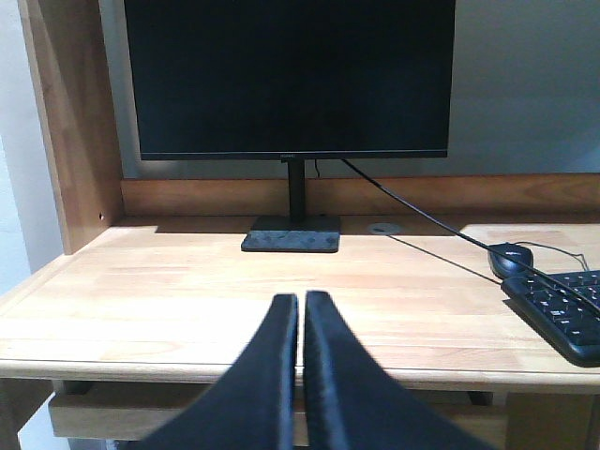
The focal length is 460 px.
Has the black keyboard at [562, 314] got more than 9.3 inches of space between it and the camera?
yes

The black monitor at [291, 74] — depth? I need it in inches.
approximately 30.8 inches

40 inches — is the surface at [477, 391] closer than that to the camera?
yes

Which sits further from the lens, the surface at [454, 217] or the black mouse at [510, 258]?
the surface at [454, 217]

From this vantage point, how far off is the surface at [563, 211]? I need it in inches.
approximately 37.5 inches

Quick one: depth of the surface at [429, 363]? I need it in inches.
approximately 20.0 inches

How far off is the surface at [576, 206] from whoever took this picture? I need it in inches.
approximately 37.5 inches

